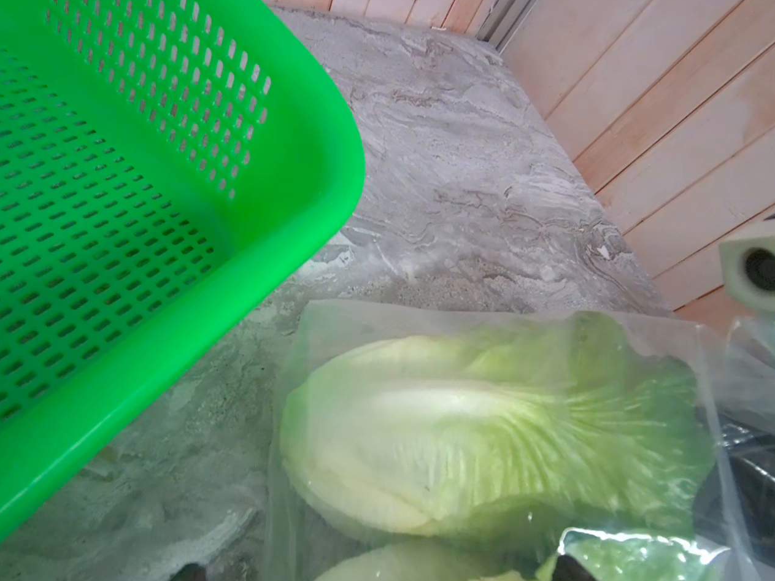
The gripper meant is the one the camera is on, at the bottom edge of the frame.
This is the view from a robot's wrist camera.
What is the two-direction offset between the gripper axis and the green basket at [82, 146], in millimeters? Slide 158 mm left and 76 mm up.
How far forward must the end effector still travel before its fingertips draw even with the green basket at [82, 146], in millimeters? That'd be 177 mm.
